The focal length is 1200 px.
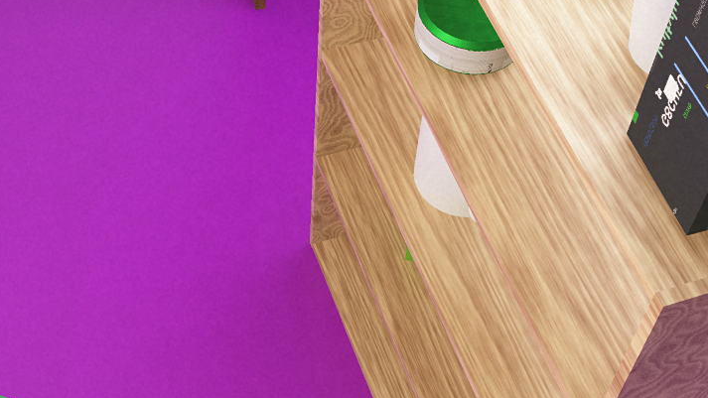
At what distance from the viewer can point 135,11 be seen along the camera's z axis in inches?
63.24

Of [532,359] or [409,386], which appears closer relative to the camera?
[532,359]

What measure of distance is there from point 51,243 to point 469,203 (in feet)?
2.28

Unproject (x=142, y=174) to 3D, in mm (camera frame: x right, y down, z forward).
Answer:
(-255, -30, 1447)

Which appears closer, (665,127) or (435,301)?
(665,127)

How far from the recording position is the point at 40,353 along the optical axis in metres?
1.30

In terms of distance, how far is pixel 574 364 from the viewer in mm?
758

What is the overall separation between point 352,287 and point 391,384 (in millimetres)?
129

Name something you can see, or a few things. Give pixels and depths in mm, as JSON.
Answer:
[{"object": "can", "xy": [457, 28], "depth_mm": 880}]

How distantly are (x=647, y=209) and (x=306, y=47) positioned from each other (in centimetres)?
100.1

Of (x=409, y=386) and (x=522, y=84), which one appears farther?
(x=409, y=386)

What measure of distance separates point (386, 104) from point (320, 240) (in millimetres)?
333

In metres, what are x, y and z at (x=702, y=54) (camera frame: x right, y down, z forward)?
(0.166, -0.069, 0.566)

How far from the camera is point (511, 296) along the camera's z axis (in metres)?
0.98

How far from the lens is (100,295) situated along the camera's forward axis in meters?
1.34

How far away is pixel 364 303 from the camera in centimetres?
134.6

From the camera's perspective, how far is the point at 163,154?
1466mm

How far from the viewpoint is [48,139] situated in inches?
57.89
